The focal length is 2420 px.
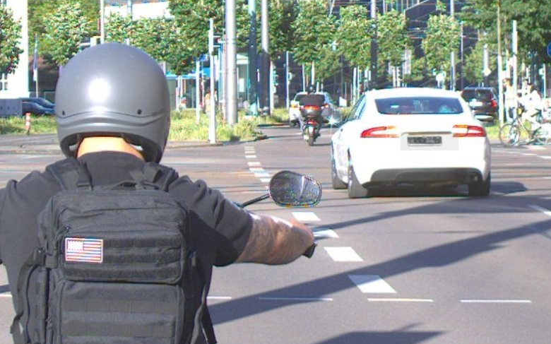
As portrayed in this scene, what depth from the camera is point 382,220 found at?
26612 millimetres

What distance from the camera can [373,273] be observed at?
19509 mm

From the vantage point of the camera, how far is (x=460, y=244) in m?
22.6

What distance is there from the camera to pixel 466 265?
20.4m

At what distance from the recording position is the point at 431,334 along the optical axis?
49.1ft

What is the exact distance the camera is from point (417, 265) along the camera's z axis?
20.3 meters

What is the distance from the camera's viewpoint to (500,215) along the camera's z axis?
27.7 m

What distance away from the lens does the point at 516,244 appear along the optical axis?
75.0 feet

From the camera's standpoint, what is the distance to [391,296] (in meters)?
17.6
